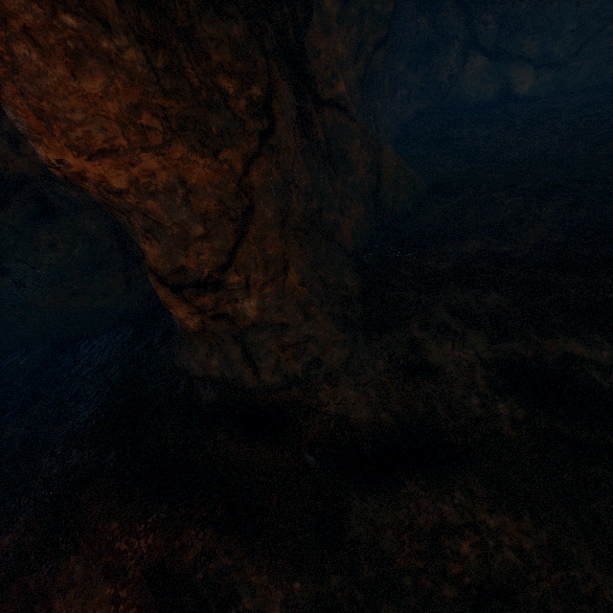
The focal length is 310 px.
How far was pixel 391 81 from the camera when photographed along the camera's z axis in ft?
24.2

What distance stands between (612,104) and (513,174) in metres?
3.19

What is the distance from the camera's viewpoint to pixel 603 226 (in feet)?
11.2

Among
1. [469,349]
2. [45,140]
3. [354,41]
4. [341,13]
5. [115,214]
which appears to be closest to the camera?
[45,140]

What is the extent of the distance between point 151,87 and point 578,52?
30.5 feet

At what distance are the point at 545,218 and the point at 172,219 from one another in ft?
14.1

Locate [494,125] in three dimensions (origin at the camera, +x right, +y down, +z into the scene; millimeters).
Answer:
(4008, -3845, 6527)

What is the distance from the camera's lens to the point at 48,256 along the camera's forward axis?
14.9ft

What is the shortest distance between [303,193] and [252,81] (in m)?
1.24

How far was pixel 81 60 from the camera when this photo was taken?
1840 mm

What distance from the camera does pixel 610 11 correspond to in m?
6.23

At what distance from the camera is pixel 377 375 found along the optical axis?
2812 millimetres

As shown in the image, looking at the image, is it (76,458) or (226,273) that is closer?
(226,273)

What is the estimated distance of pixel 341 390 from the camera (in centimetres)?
281

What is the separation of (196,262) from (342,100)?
3.34 m

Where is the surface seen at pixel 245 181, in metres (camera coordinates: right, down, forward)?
(-0.53, -1.08, 2.66)

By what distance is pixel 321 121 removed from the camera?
4.08 meters

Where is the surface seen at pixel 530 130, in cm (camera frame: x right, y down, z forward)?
(418, -329, 573)

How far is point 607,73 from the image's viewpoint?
6.37 metres

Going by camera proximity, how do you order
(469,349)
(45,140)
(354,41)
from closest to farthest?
(45,140) → (469,349) → (354,41)

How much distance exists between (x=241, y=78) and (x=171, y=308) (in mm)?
2084

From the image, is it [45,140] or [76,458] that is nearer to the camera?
[45,140]

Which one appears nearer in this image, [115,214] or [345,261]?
[115,214]
